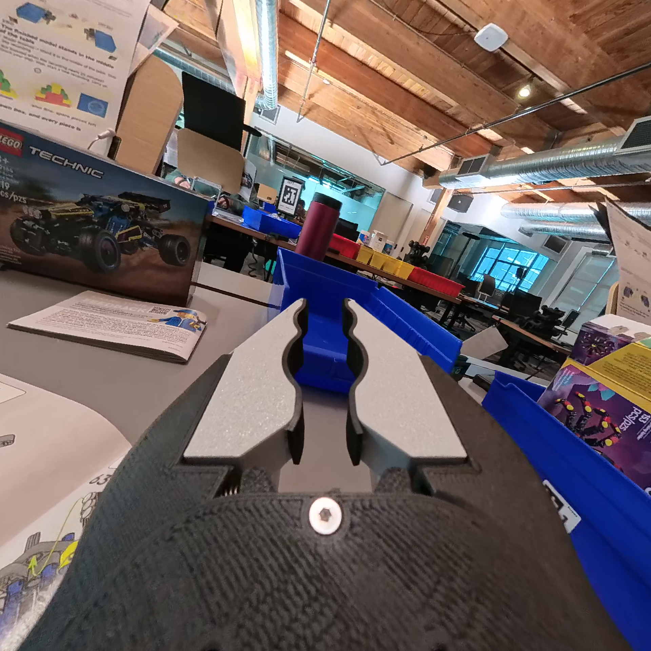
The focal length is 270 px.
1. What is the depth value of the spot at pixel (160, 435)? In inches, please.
2.7 in
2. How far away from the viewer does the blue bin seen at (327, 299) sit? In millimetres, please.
539 mm
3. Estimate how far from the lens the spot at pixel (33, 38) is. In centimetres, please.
35.0 cm
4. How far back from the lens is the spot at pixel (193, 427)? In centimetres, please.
6.9 cm
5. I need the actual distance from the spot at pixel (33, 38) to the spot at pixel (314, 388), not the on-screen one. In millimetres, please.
570 mm
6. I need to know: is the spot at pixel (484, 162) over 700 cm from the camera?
no
